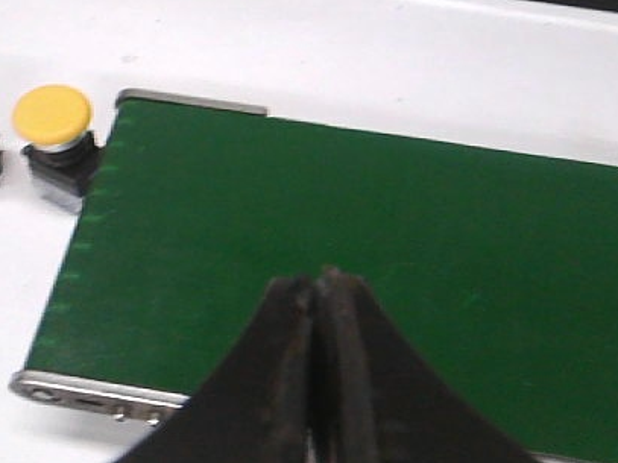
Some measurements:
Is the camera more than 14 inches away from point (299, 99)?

yes

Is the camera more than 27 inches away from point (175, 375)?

no

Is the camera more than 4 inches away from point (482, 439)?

no

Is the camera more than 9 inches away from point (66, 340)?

yes

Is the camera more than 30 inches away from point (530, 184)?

no

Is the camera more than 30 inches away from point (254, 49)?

no

